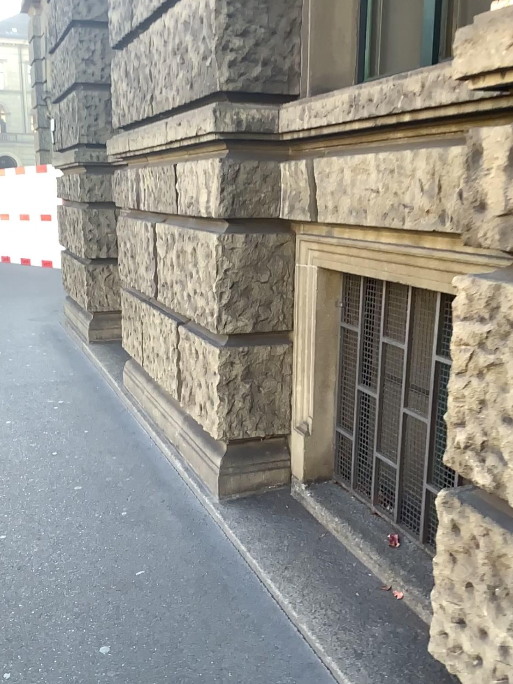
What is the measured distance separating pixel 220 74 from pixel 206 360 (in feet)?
4.13

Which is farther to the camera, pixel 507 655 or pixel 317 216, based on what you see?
pixel 317 216

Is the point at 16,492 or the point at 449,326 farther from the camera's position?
the point at 16,492

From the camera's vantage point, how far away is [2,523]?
3329mm

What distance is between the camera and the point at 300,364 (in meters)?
3.34

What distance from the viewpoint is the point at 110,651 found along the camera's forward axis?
238 centimetres

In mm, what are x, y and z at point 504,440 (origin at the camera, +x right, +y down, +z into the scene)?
(509, 203, 1517)

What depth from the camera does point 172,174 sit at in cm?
377

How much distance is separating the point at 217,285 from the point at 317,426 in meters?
0.81

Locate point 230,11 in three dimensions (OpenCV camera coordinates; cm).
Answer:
(-11, -137, 311)

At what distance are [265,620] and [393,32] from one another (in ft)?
7.91

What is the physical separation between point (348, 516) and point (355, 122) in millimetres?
1575

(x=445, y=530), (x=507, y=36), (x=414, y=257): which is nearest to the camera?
(x=507, y=36)

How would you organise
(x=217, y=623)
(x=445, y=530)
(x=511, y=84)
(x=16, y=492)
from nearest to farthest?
(x=511, y=84) → (x=445, y=530) → (x=217, y=623) → (x=16, y=492)

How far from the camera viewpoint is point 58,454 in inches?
165

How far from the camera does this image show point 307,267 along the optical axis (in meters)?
3.21

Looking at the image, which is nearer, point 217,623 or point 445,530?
point 445,530

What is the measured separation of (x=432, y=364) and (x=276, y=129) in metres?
1.18

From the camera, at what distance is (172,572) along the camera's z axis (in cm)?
290

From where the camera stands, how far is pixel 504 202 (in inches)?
58.3

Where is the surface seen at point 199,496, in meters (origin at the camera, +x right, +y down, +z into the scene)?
(-0.28, 0.76, 3.57)

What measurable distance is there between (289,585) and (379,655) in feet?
1.69

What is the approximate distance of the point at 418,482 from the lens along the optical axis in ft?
8.92
